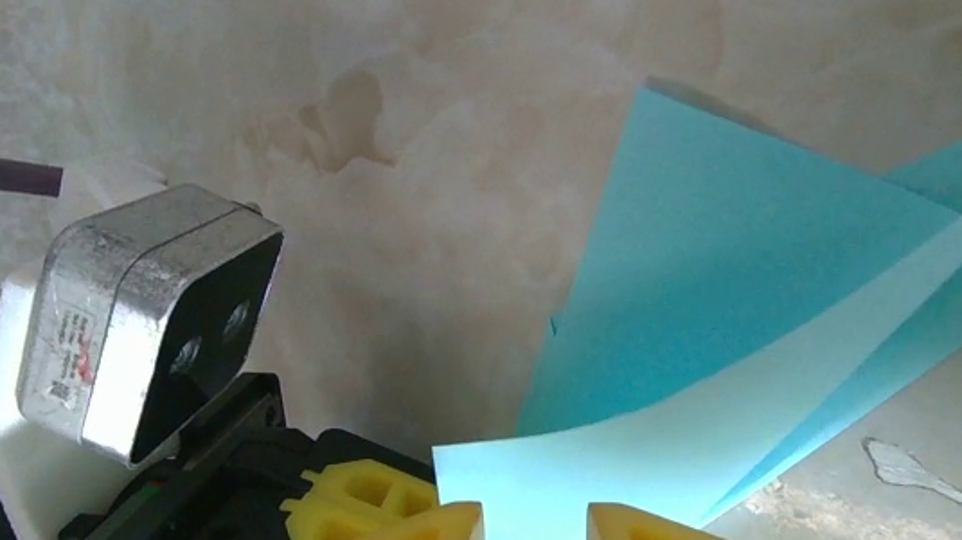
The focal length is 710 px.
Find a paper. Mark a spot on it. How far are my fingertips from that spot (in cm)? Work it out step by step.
Where the fingertips would meet: pixel (537, 538), depth ≈ 9.3 cm
Paper: pixel (766, 288), depth ≈ 12.7 cm
Forward = object depth − fingertip depth = 12.7 − 9.3 = 3.4 cm
Right of the fingertips ≈ 4.2 cm
Down from the fingertips ≈ -3.2 cm
Distance = √(forward² + right² + down²) = √(3.4² + 4.2² + (-3.2)²) = 6.3 cm
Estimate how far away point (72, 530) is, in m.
0.142
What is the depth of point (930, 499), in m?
0.115
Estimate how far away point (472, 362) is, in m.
0.182
